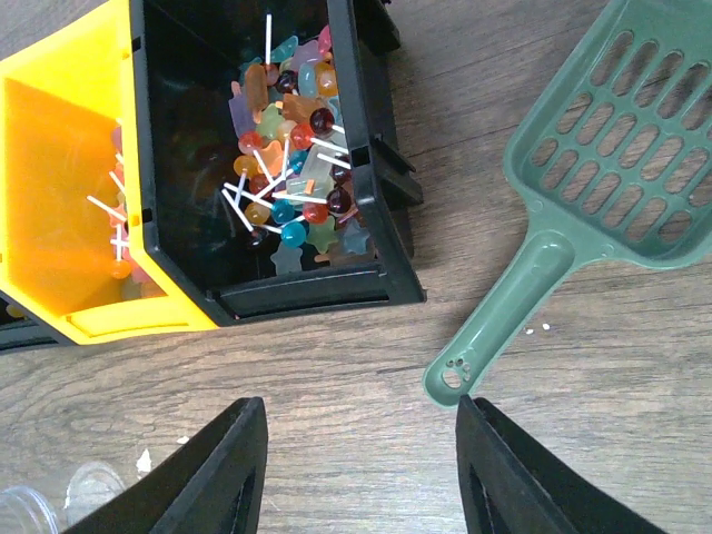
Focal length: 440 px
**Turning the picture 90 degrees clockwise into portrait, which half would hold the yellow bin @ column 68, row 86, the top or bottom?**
top

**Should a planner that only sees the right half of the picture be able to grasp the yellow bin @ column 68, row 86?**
no

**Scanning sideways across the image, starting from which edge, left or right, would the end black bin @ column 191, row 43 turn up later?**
right

